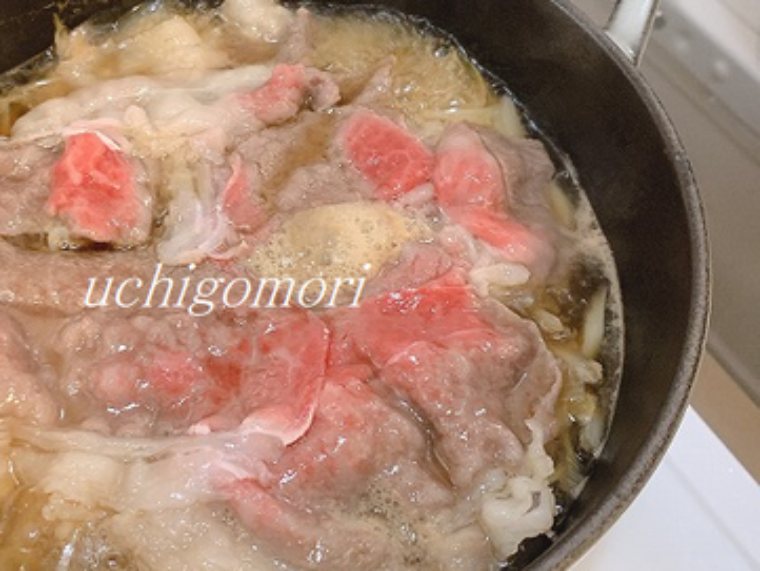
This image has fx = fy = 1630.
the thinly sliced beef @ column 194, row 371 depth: 429 mm
